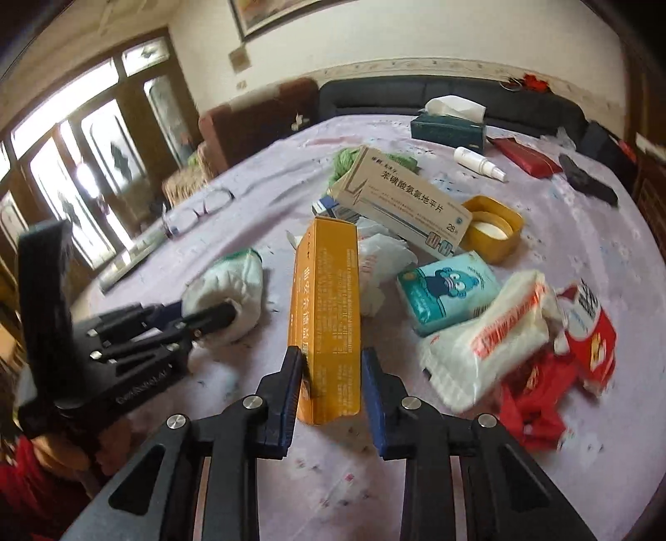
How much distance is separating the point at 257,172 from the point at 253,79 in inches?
95.26

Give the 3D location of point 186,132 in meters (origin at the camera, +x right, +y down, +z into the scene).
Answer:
(-1.932, -2.104, 2.596)

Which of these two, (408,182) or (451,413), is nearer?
(451,413)

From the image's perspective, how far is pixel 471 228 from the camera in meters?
0.196

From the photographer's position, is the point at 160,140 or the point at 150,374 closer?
the point at 150,374

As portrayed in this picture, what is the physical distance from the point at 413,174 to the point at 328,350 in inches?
5.82

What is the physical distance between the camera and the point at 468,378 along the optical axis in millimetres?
104

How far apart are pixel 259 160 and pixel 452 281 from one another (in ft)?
1.744

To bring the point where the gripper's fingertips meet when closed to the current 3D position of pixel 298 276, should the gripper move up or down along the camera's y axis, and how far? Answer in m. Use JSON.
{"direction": "up", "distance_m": 0.043}

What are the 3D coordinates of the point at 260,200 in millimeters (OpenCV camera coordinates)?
(-106, -135, 371)

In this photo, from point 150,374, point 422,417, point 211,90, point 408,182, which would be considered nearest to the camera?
point 422,417

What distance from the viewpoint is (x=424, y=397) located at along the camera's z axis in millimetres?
143

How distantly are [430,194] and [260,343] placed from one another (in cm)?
18.0

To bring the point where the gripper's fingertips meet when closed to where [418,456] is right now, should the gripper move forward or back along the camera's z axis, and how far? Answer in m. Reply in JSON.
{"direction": "back", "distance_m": 0.077}

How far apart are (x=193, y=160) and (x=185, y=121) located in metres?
1.064

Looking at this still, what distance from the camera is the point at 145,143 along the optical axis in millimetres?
2199

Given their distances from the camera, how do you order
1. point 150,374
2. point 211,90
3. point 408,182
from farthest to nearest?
point 211,90 > point 408,182 > point 150,374

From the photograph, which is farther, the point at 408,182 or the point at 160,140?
the point at 160,140

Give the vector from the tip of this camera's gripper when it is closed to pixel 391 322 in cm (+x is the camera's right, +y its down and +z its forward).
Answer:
(4.6, -1.0, 5.8)

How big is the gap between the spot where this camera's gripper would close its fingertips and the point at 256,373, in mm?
80

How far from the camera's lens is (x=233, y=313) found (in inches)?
7.22

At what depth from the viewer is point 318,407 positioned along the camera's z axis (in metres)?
0.103

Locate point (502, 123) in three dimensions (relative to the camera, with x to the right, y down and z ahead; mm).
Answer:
(927, -874, 913)

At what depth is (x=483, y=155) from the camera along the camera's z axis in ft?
1.166

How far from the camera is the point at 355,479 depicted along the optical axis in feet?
0.387

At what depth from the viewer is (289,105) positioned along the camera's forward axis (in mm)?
1503

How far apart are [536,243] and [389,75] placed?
5.933ft
